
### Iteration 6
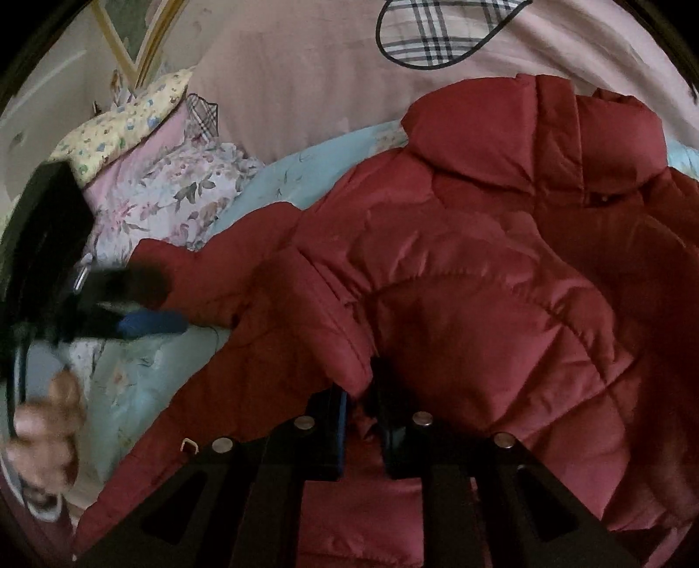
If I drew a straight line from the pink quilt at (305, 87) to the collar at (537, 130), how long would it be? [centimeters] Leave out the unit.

32.6

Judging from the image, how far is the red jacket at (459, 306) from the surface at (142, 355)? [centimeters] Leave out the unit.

45.5


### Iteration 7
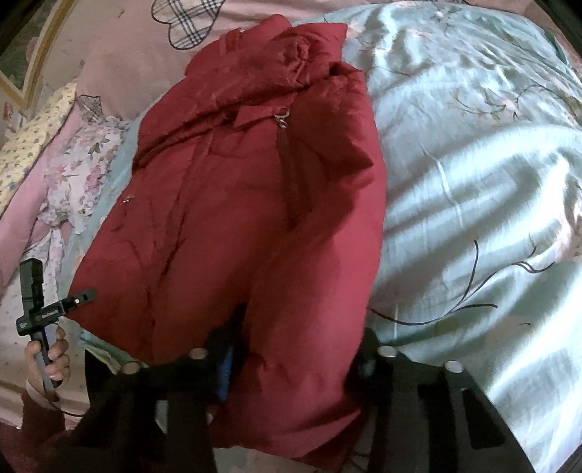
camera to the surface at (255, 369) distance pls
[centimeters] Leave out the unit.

7.0

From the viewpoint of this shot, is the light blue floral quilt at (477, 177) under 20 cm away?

yes

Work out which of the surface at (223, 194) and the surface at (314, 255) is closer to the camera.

surface at (314, 255)

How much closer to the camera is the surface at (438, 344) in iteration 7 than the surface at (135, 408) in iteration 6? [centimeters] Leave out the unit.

17.5

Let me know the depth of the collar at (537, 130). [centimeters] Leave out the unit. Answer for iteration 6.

14.6

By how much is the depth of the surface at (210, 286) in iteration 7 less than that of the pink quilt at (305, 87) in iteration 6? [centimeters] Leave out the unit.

14.2

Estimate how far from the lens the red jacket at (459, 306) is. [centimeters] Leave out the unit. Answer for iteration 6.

11.7

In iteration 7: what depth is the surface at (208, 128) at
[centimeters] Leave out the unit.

31.8

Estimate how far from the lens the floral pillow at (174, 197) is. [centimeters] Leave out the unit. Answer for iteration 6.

43.6

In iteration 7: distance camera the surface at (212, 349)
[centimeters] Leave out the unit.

7.7

